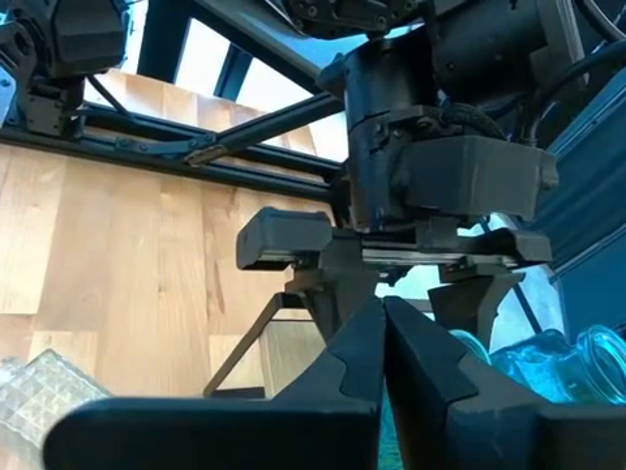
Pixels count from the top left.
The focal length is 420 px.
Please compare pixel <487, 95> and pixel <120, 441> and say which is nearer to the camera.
pixel <120, 441>
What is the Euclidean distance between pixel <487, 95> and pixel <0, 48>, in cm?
41.0
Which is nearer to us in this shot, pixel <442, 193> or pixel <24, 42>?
pixel <442, 193>
